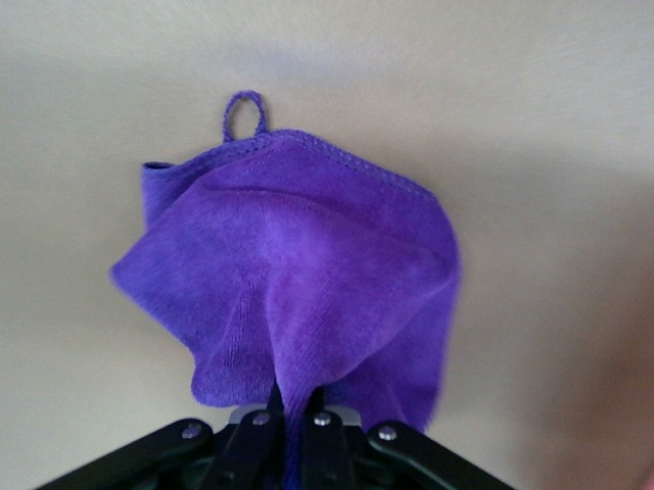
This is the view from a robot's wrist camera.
From the spot at (x=470, y=60) to the cloth @ (x=296, y=297) it is 11 cm.
The estimated depth of the cloth @ (x=296, y=297) from the camera is 15 cm.
From where the picture was taken, the spot at (x=214, y=207) is about 16 cm away.
Judging by eye, the spot at (x=467, y=314) is 20 cm from the camera.
The depth of the spot at (x=413, y=132) is 17 cm.
The spot at (x=568, y=260) and the spot at (x=413, y=132) are 10 cm apart.
The actual distance between the spot at (x=214, y=207) and the spot at (x=343, y=253) is close to 6 cm.
